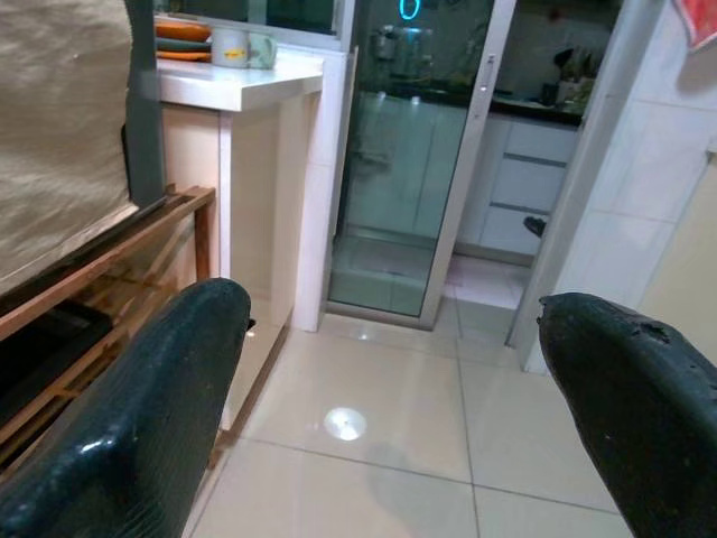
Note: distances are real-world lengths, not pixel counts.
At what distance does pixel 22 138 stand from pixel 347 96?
905mm

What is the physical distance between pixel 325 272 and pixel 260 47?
625 millimetres

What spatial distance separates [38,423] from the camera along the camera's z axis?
1.669 feet

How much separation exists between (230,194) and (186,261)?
14.0 cm

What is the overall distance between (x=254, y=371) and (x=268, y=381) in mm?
133

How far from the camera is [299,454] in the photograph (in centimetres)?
100.2

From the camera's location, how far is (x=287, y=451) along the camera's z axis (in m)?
1.01

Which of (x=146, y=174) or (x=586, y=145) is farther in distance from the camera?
(x=586, y=145)

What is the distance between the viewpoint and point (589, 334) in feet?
0.27

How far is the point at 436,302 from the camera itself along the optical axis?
56.91 inches

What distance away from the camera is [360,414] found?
3.678ft

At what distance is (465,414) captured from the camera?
1.16 meters

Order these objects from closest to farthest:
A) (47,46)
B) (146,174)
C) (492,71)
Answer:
(47,46)
(146,174)
(492,71)

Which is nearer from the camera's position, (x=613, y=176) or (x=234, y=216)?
(x=234, y=216)

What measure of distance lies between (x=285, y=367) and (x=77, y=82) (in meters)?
0.94

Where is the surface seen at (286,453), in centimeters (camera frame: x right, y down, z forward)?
(-15.9, 41.6, 100.1)

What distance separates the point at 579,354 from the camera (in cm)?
8.5

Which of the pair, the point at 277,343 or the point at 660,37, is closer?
the point at 660,37

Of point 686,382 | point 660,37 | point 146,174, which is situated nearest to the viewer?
point 686,382

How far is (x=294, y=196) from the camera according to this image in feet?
3.66

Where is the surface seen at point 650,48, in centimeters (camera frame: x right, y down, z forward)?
(63.5, -47.1, 97.7)

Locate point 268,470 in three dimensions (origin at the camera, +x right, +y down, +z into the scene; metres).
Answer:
(-0.191, 0.435, 0.962)

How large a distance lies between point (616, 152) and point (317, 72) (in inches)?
29.07
